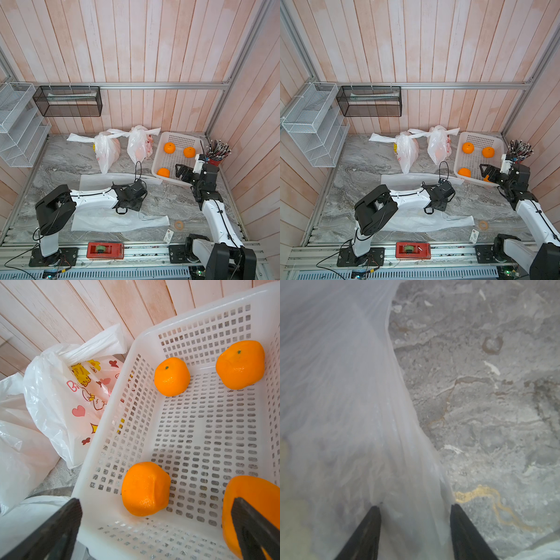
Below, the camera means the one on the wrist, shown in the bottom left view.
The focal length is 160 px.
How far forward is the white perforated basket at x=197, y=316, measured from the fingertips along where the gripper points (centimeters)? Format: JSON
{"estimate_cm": 26.7}
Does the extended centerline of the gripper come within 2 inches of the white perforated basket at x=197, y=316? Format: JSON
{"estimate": false}
